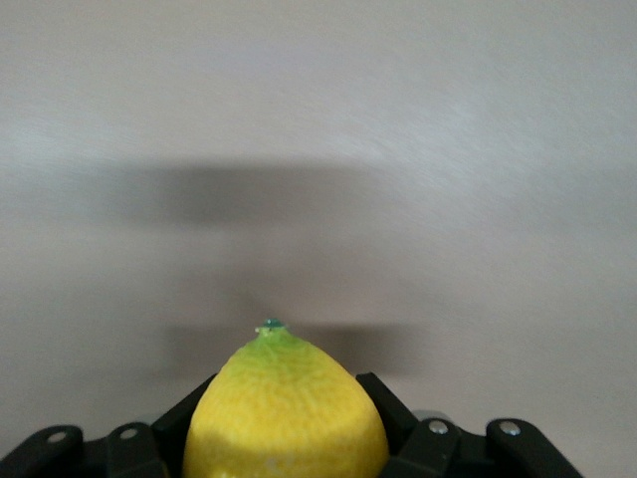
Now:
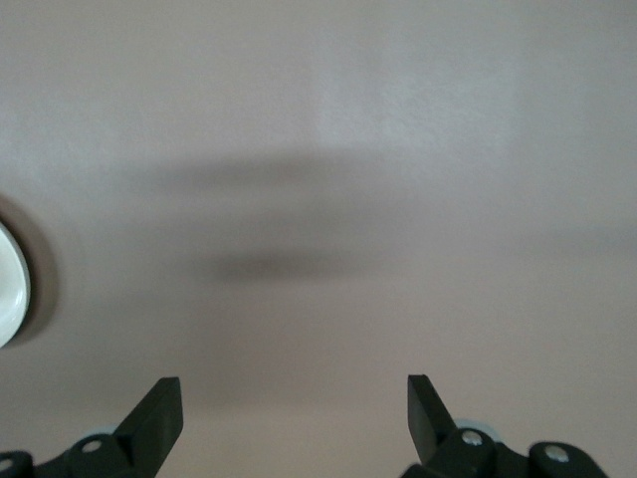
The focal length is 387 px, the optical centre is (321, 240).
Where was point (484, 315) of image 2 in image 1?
out of view
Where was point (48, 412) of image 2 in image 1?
out of view
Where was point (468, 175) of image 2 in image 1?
out of view
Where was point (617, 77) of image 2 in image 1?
out of view
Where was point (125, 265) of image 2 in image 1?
out of view
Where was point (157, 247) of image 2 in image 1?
[54, 272]
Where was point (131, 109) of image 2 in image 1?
out of view
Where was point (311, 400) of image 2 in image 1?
out of view
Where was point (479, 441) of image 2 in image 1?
on the gripper
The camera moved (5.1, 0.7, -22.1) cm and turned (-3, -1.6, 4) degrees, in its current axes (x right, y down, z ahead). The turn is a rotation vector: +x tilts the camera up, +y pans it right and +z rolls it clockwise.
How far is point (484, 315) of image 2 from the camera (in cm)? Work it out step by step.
Match in image 1: out of view, so can't triangulate
Depth ≈ 40.9 cm
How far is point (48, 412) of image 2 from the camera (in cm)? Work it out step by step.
Match in image 1: out of view, so can't triangulate
Depth ≈ 47.0 cm
